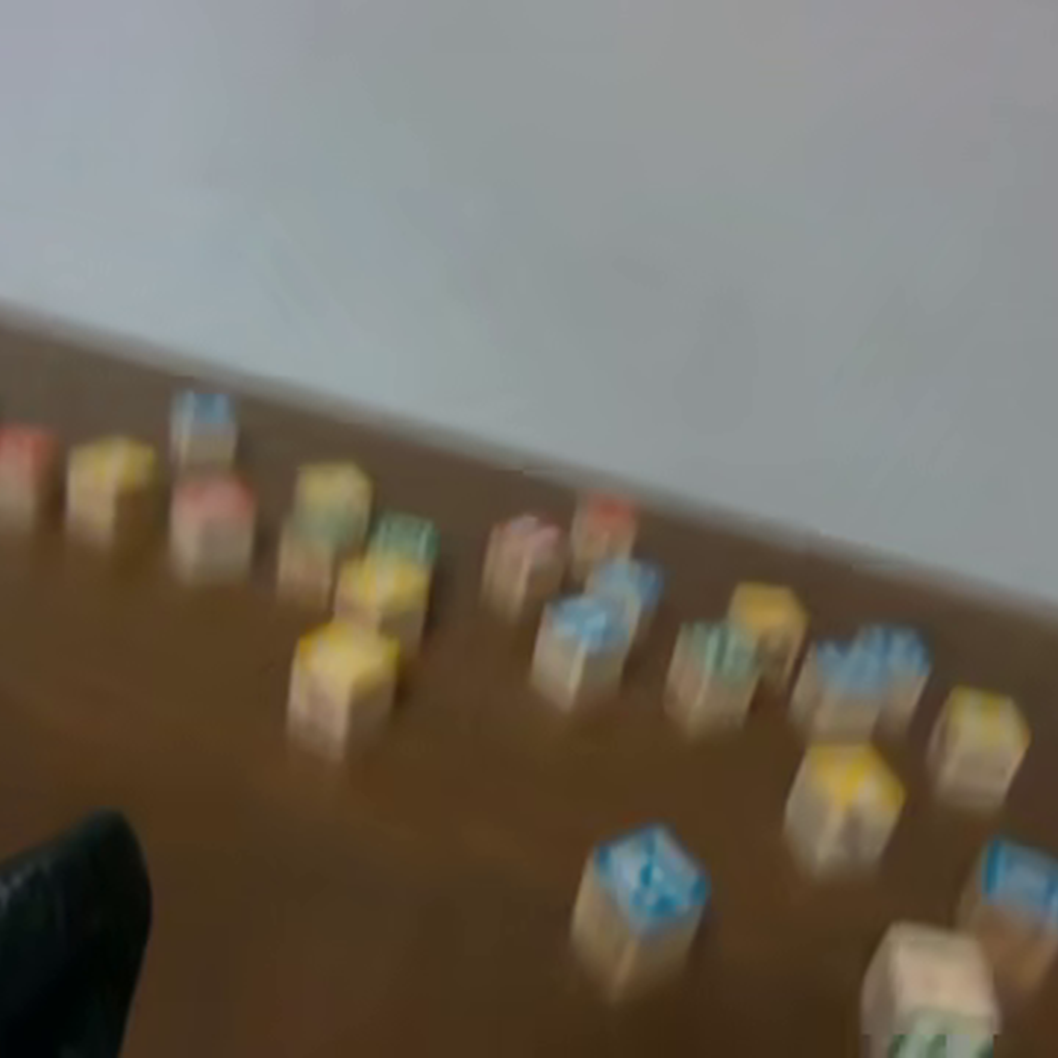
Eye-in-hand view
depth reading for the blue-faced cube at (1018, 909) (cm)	32.5
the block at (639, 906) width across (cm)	4.8
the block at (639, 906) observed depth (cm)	28.8
